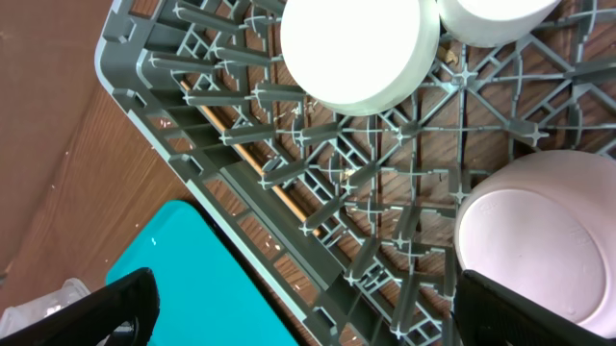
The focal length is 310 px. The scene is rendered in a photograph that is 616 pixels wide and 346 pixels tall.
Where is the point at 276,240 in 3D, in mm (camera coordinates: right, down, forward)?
(-27, 66, 301)

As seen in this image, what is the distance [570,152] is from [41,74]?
559 millimetres

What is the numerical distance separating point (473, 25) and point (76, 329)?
215 mm

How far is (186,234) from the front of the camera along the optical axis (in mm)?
446

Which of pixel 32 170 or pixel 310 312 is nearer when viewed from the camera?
pixel 310 312

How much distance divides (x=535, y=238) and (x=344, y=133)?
0.177 m

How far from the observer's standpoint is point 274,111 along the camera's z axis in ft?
1.120

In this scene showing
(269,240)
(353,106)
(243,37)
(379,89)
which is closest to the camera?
(379,89)

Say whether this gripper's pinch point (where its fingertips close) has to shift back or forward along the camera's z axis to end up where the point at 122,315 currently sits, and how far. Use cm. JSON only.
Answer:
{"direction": "back", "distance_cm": 1.7}

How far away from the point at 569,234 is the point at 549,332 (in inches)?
5.39

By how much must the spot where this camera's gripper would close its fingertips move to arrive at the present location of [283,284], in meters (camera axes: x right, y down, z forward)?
(-0.018, 0.061, 0.173)

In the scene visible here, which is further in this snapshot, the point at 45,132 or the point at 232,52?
the point at 45,132

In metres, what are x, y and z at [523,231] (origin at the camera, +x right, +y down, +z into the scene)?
(0.129, 0.035, 0.183)

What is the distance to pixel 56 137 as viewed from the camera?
50.7 centimetres

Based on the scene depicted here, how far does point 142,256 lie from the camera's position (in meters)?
0.501

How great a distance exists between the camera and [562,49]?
22.7 centimetres

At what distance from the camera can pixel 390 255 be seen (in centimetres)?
31.4

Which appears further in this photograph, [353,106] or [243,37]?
[243,37]

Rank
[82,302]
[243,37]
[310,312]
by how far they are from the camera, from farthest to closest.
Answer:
[243,37], [310,312], [82,302]

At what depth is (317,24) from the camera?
0.213 meters

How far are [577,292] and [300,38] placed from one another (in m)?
0.222

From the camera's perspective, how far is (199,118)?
36.5 centimetres

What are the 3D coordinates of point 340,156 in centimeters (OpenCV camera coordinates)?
(3.5, -1.6, 31.4)

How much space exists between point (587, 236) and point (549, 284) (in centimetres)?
3.6

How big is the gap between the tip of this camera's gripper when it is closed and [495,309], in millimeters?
50

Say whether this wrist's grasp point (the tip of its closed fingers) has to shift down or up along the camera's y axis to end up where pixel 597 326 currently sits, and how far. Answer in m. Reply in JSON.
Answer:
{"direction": "down", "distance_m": 0.043}

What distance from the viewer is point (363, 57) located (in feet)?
0.671
